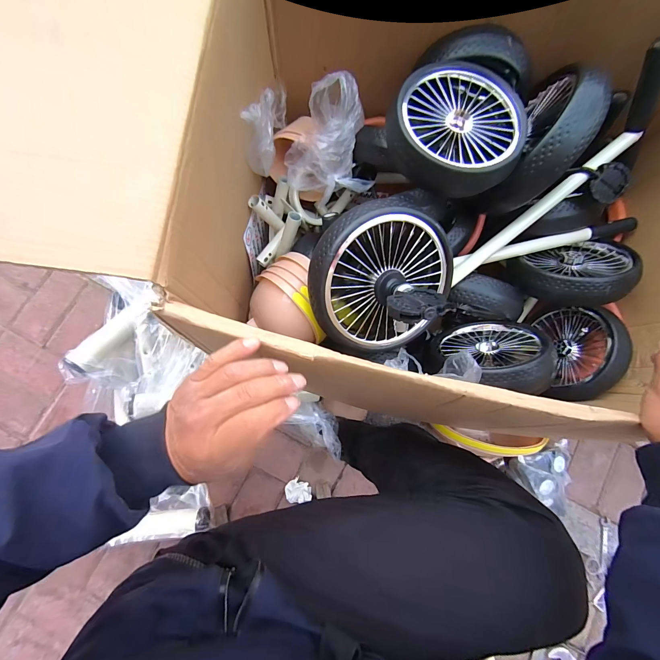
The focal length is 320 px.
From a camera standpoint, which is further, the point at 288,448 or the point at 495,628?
the point at 288,448

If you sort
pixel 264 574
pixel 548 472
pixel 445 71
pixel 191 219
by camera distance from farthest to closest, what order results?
pixel 548 472
pixel 445 71
pixel 191 219
pixel 264 574

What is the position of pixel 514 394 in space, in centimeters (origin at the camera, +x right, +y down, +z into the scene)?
(17.7, 6.2, 30.3)

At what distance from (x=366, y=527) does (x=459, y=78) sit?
2.100 ft

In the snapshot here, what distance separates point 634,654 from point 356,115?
0.674 metres

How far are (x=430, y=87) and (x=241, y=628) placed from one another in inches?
27.85

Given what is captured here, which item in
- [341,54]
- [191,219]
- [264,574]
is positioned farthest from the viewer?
[341,54]

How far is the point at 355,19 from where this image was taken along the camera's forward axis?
53.2cm

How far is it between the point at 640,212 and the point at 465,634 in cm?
78.4

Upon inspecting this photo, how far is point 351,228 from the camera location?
43.7 centimetres

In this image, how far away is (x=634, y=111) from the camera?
514 millimetres

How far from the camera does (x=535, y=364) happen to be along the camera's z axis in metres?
0.511

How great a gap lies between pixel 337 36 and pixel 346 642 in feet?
2.697

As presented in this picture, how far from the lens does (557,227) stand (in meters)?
0.607

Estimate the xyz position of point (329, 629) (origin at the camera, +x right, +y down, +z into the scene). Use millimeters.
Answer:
(0, 271, 286)

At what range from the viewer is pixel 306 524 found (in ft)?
1.215

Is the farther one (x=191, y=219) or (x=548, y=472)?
(x=548, y=472)

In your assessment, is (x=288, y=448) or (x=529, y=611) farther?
(x=288, y=448)

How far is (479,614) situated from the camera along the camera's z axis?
31.2cm

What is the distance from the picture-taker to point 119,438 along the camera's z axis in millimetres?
277

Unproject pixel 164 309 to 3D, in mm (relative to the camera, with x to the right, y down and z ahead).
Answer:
(-148, -19, 282)

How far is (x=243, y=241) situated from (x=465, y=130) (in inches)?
16.10

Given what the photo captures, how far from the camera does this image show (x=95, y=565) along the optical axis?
2.333 feet
